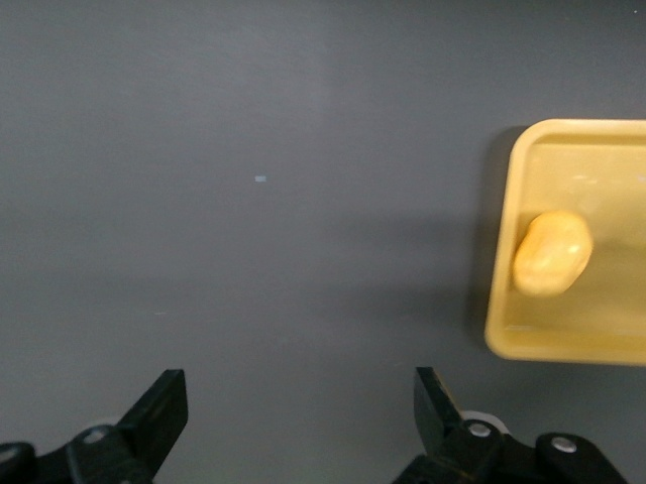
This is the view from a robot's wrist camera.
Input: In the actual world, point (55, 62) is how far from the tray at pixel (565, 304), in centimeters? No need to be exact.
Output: 63 cm
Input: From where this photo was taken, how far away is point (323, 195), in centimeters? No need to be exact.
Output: Somewhere near 44 cm.
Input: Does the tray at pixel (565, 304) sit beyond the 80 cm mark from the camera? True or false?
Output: false
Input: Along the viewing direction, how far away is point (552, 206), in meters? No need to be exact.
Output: I'd say 0.42 m.
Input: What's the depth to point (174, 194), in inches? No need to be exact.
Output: Around 18 in.
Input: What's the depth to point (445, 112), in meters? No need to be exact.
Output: 0.41 m from the camera.
